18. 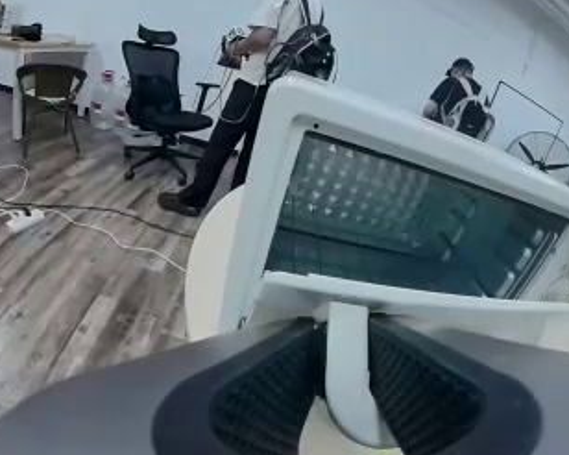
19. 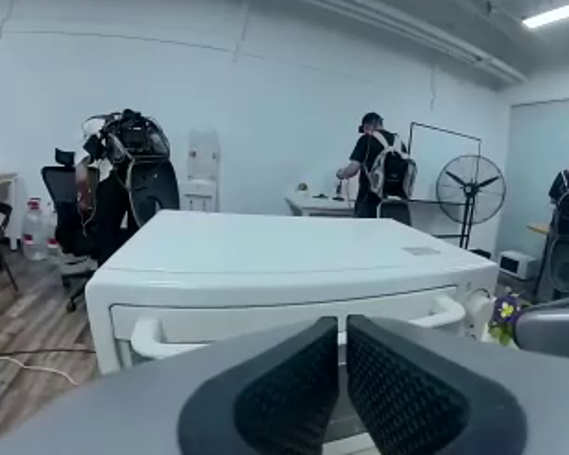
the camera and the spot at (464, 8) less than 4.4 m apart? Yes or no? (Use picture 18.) Yes.
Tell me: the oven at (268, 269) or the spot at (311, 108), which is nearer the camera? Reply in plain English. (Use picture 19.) Pretty sure it's the oven at (268, 269).
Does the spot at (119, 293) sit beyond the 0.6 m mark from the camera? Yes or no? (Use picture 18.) Yes.
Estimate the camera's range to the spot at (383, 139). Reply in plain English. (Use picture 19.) Depth: 1.99 m.
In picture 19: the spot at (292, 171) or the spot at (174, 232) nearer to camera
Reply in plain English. The spot at (174, 232) is the nearer one.
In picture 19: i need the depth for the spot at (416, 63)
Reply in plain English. It's 2.78 m away.
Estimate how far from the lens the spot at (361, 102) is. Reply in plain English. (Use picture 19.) It's about 2.77 m away.
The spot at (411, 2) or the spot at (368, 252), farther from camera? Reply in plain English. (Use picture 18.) I think the spot at (411, 2).
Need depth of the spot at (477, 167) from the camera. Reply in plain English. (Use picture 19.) Estimated at 2.66 m.
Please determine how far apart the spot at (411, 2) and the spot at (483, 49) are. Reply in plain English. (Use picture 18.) Estimated: 0.94 m.
